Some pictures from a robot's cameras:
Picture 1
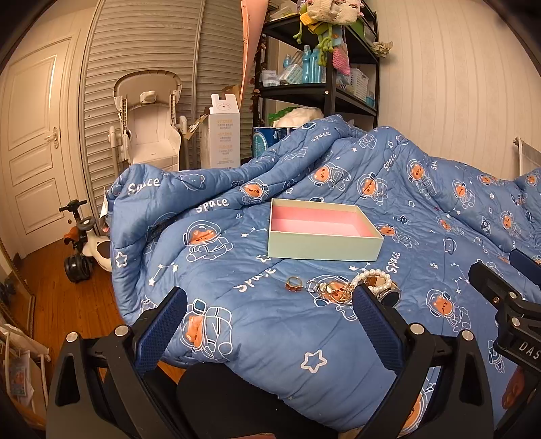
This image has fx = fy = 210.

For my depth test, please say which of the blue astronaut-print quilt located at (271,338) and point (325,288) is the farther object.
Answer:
point (325,288)
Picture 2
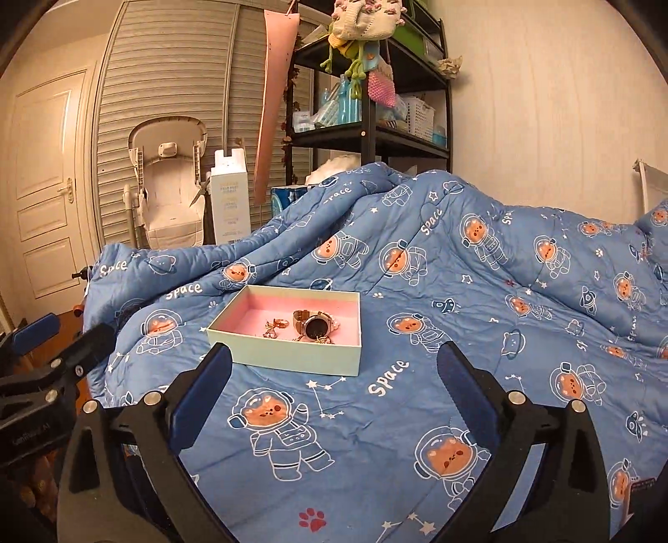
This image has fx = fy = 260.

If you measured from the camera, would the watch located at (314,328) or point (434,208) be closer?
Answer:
watch located at (314,328)
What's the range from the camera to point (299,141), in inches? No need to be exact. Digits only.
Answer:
41
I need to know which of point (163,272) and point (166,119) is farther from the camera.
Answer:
point (166,119)
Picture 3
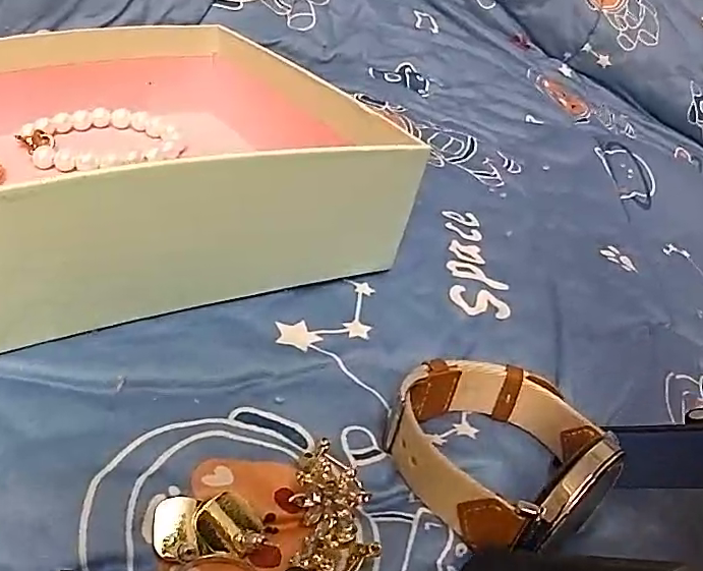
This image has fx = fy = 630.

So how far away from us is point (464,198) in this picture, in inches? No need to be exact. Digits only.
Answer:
12
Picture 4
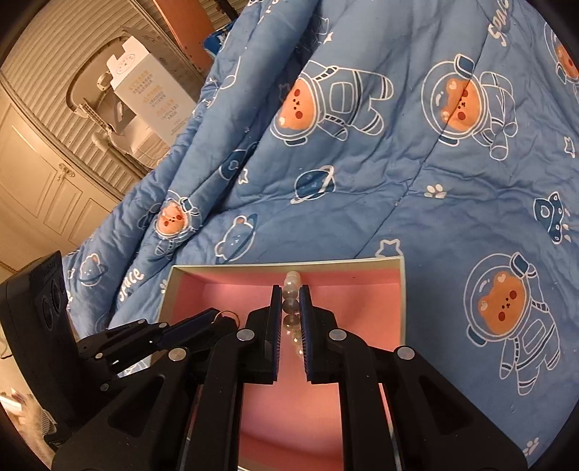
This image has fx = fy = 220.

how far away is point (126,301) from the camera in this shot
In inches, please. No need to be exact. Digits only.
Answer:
9
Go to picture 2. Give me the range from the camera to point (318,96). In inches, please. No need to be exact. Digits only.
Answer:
73
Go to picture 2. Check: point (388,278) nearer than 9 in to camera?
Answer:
No.
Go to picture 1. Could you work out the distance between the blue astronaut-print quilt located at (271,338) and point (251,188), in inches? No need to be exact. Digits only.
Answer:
15
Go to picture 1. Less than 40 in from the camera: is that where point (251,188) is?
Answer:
Yes.
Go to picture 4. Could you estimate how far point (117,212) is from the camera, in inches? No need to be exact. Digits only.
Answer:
10
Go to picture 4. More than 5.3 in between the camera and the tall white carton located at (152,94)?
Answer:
Yes.
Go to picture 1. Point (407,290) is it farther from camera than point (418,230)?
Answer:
No.
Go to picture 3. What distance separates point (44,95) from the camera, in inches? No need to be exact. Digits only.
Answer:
10
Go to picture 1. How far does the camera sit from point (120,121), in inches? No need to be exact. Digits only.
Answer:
36
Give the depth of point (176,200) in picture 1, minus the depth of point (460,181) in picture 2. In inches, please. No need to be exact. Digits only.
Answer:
-7
